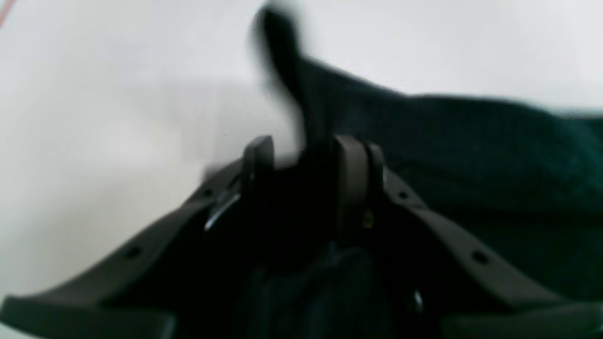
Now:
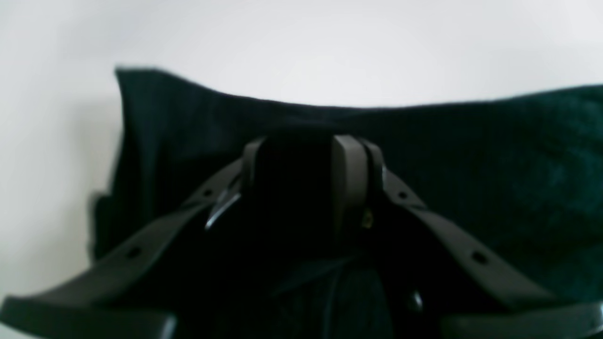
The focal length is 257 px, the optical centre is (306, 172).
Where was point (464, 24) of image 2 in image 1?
[543, 72]
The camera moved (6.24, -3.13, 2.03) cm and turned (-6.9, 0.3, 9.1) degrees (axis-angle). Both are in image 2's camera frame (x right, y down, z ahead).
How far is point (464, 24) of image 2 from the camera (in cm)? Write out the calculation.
Same point in image 1: (543, 72)
Lens distortion: small
Without the rotation = (543, 72) rotated by (6.9, -0.3, -9.1) degrees = (534, -4)
Disparity in x = 534 - 464 = 70 px
Pixels from centre = 534 - 306 = 228 px
Depth = (focal length * move right - pixels from centre * move ahead) / disparity = (257 * 6.24 - 228 * 2.03) / 70 = (1603.68 - 462.84) / 70 = 1140.84 / 70 = 16.3 cm
